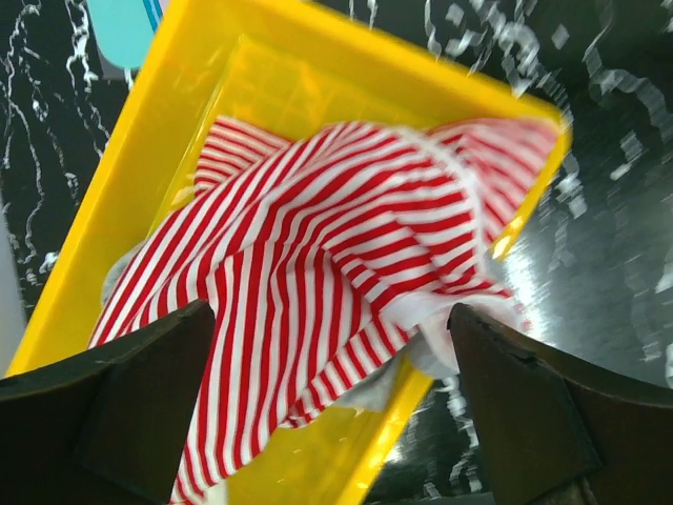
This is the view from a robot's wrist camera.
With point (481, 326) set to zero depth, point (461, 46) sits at 6.3 in.
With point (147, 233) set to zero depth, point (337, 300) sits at -5.1 in.
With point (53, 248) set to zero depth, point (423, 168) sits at -6.4 in.
